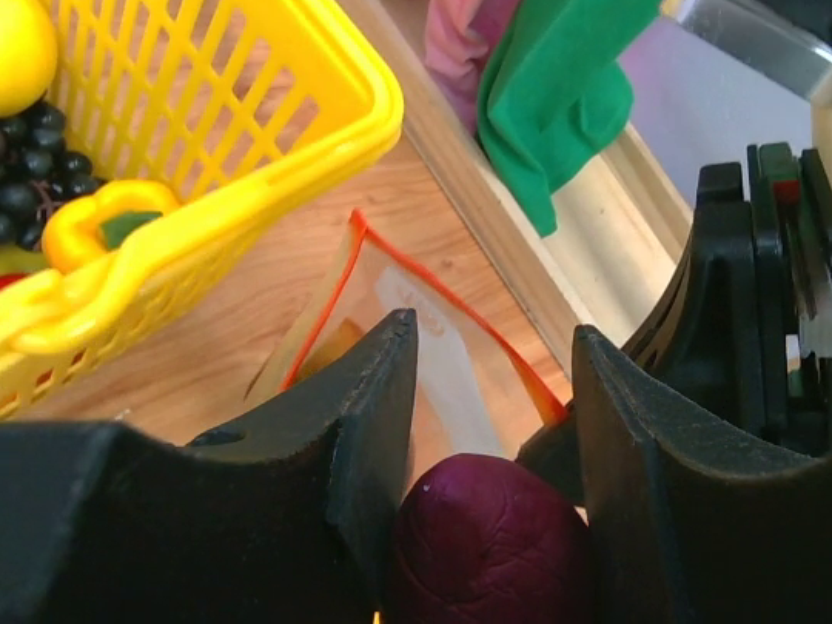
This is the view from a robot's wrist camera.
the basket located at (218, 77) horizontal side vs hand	left
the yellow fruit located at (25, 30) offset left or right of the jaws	247 mm left
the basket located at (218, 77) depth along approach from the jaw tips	160 mm
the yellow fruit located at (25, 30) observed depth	305 mm
